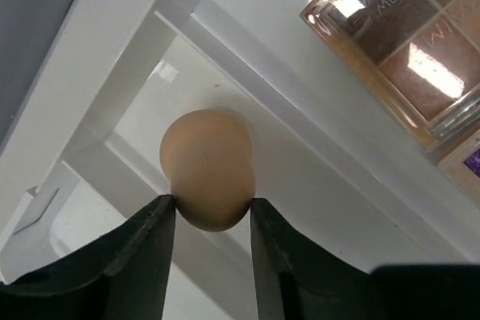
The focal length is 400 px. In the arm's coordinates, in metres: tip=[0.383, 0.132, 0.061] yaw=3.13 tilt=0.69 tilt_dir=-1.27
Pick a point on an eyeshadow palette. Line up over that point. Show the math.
Eyeshadow palette: at (433, 2)
Going straight down, the gripper lands at: (212, 204)
Offset right in the image ≈ 0.072 m
Offset up in the image ≈ 0.072 m
Image right, in the arm's axes = (cos(yaw), sin(yaw)) = (cos(3.13), sin(3.13)) = (-1.000, 0.012)
Image up, in the arm's axes = (-sin(yaw), cos(yaw)) = (-0.012, -1.000)
Move = offset right × image right + offset up × image up = 0.072 × (-1.000, 0.012) + 0.072 × (-0.012, -1.000) = (-0.073, -0.071) m
Target = tip + move = (0.383, 0.132) + (-0.073, -0.071) = (0.310, 0.061) m
Distance to move = √((-0.073)² + (-0.071)²) = 0.102 m
Lined up before moving (within 0.02 m)? 0.102 ≥ 0.02, so no
